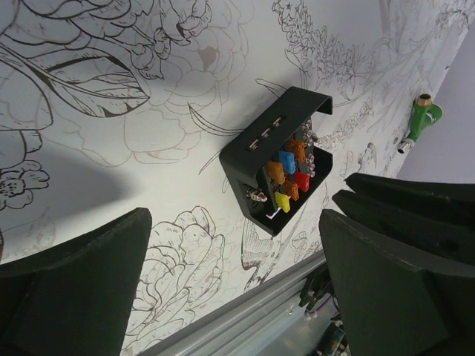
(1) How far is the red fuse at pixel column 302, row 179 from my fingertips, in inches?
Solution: I'd put it at 4.1in.
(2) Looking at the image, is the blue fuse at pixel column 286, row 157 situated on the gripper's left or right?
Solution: Right.
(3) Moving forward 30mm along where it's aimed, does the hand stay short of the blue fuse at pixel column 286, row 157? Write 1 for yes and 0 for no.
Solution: 1
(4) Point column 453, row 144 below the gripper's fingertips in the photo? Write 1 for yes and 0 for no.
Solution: 0.
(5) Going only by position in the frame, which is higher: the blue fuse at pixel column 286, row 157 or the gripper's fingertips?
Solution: The blue fuse at pixel column 286, row 157 is higher in the frame.
